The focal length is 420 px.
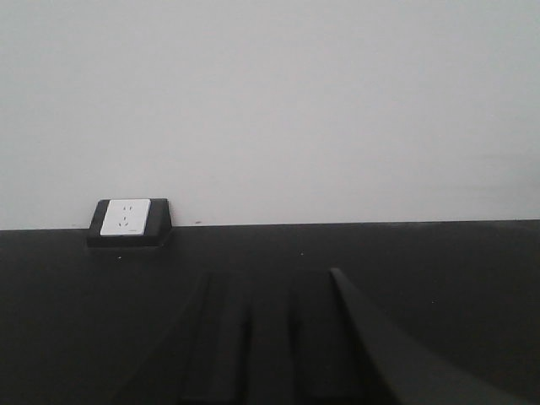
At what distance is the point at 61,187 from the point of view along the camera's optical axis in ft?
2.906

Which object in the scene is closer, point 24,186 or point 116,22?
point 116,22

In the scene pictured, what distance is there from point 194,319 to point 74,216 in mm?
912

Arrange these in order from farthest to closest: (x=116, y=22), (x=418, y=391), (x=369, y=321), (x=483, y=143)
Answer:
(x=483, y=143)
(x=116, y=22)
(x=369, y=321)
(x=418, y=391)

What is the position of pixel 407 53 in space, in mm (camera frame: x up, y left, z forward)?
(243, -248, 751)

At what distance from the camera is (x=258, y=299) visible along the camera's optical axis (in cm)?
64.0

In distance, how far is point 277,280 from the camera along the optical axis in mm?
694

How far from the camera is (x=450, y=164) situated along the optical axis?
2.707 ft

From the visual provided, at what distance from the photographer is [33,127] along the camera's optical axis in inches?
33.02

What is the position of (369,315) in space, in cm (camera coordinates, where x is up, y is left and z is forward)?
(-2.8, -2.2, 9.3)

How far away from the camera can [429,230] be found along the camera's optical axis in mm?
831

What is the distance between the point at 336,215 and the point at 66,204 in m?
0.578

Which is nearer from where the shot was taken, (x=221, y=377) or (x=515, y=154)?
(x=221, y=377)

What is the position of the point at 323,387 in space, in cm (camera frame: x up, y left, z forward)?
(-3.5, -1.0, 7.4)

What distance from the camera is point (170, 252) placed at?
2.630ft

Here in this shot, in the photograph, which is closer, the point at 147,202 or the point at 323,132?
the point at 323,132

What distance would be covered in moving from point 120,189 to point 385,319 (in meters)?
0.860

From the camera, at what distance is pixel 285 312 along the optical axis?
1.946 ft

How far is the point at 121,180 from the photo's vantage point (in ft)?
2.864

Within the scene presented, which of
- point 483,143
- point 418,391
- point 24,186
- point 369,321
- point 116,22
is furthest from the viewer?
point 24,186

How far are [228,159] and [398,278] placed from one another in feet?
1.294

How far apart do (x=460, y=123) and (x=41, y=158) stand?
0.832m

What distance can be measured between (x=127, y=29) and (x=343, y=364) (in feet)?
2.623
